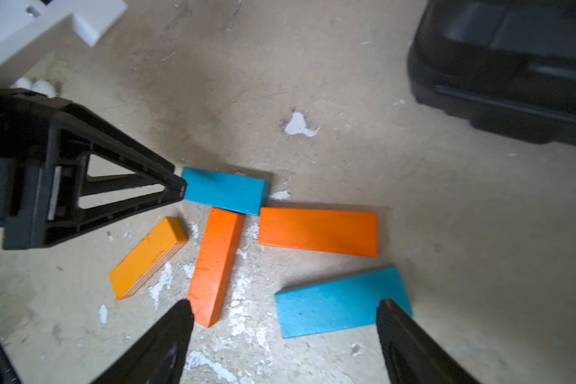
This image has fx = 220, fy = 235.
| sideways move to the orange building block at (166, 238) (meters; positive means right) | -0.11 |
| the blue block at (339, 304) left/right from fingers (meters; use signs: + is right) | 0.04 |
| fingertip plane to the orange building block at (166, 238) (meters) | 0.10 |
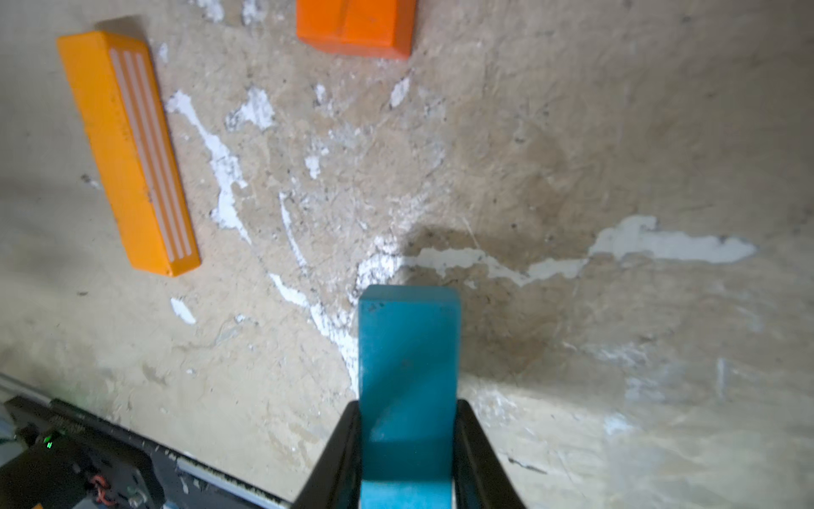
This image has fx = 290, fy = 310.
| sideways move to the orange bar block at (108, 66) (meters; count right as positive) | -0.10 |
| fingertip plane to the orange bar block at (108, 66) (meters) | 0.05 |
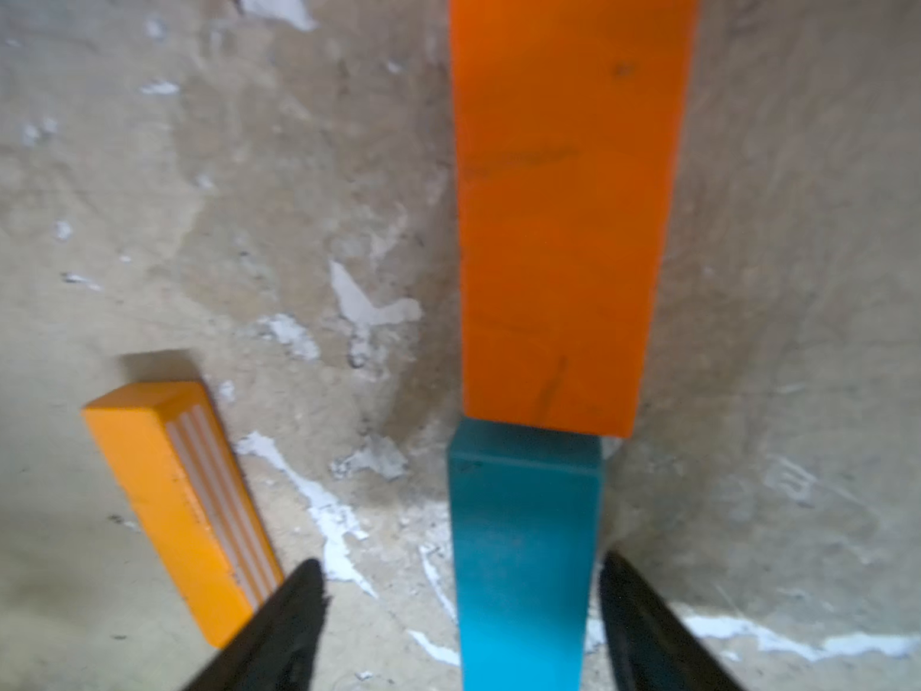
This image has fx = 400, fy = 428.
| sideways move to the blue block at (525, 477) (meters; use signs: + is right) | 0.01 |
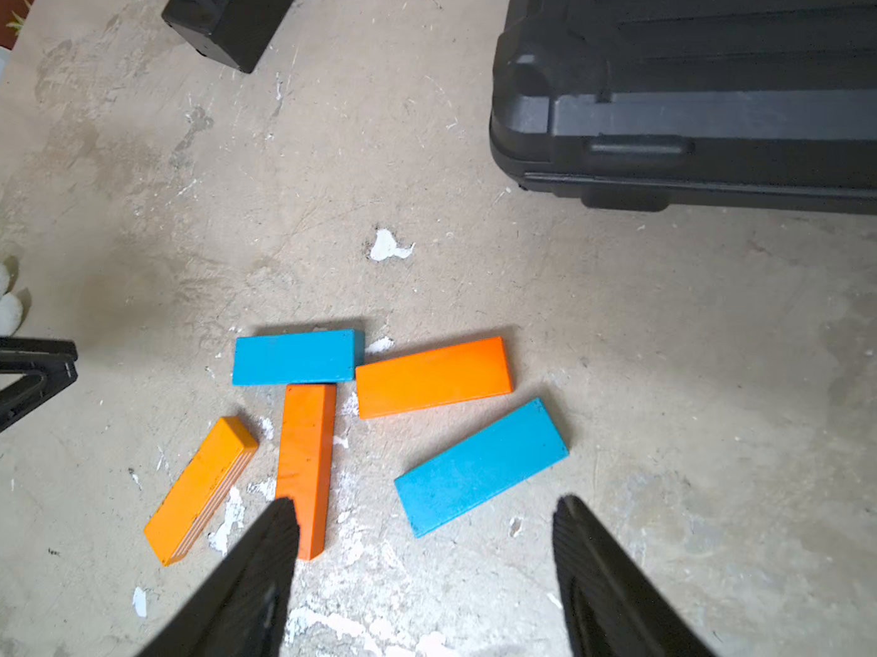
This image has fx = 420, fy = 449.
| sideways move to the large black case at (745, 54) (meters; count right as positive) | 0.12 |
